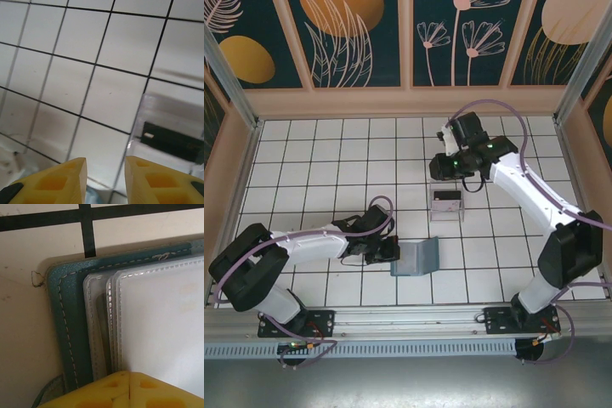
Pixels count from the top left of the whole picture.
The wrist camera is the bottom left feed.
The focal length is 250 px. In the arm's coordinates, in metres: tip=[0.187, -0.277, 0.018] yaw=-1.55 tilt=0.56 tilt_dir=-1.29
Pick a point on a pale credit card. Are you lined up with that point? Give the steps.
Pale credit card: pixel (175, 324)
Where the gripper would land: (114, 369)
Offset right in the picture ~ 0.020 m
Offset up in the picture ~ 0.021 m
Picture right, in the arm's axes = (cos(yaw), sin(yaw)) = (cos(-1.55), sin(-1.55)) = (0.021, -1.000)
Picture up, in the arm's axes = (-sin(yaw), cos(yaw)) = (1.000, 0.021)
Move = offset right * picture right + offset up * picture up = 0.020 * (0.021, -1.000) + 0.021 * (1.000, 0.021) = (0.021, -0.020) m
New position = tip + move = (0.187, -0.277) + (0.021, -0.020) = (0.208, -0.297) m
Distance to move = sqrt(0.021**2 + (-0.020)**2) = 0.029 m
Lined up (within 0.02 m)? 0.029 >= 0.02, so no
